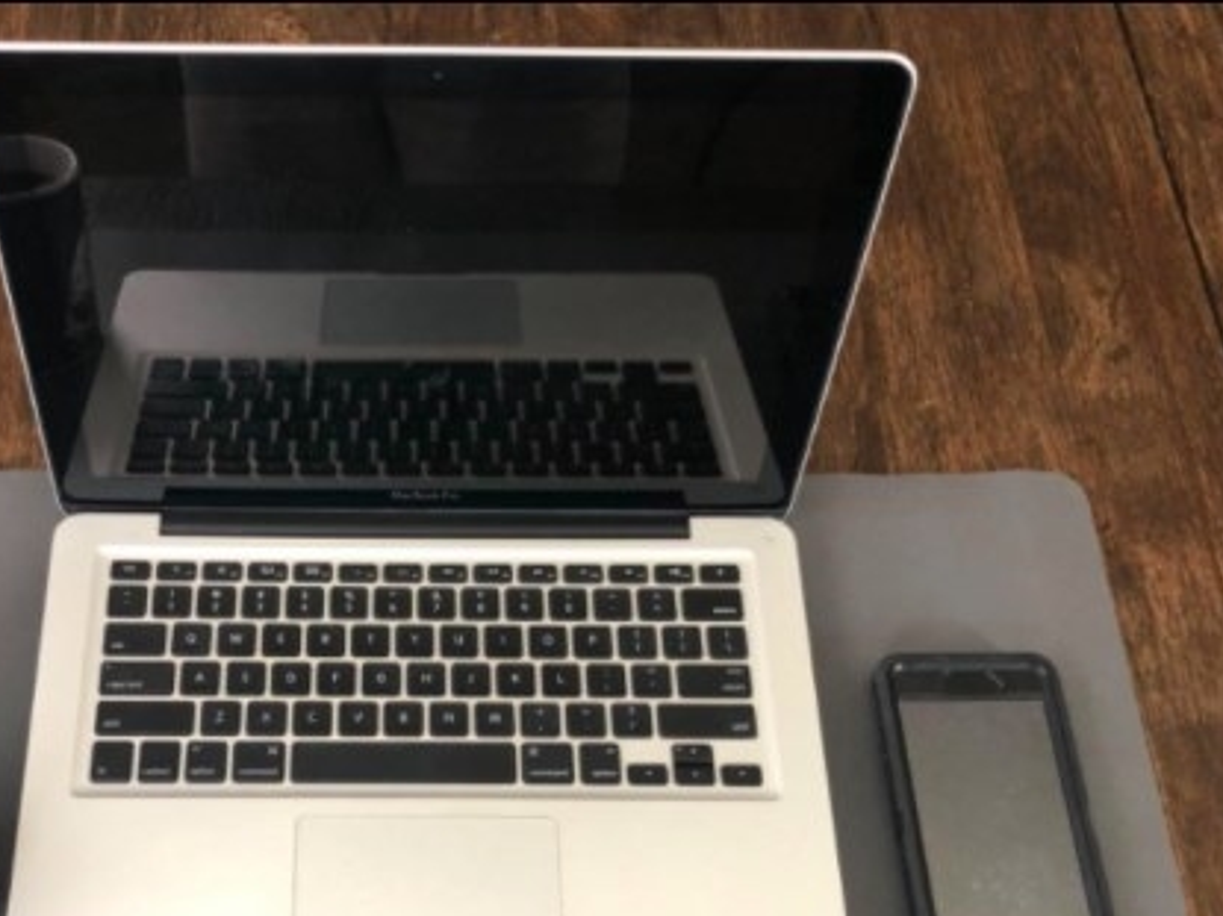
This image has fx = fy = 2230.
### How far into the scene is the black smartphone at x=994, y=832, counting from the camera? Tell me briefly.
About 0.849 meters from the camera.

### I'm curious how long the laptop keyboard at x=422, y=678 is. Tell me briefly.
0.256 meters.

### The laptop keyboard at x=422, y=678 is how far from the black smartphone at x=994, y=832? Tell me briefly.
My estimate is 0.227 meters.

